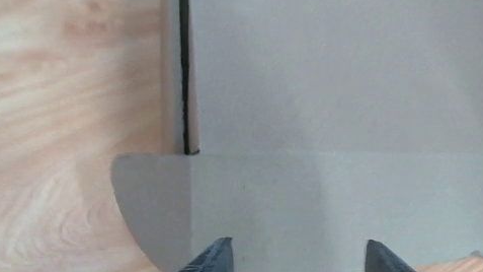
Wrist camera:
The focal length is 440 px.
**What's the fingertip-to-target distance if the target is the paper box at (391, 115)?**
10.2 centimetres in a straight line.

